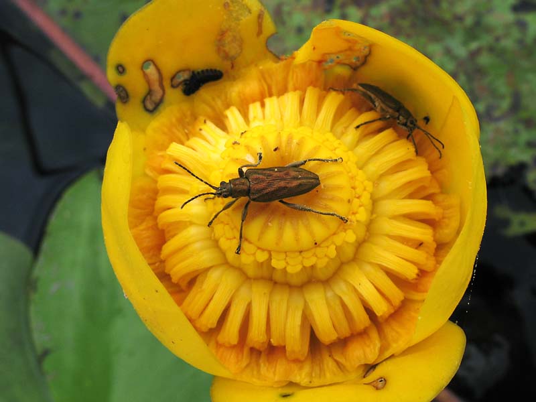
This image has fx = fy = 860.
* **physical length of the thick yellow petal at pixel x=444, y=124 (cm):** 3
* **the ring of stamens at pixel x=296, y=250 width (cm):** 3
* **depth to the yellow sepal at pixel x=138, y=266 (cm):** 8
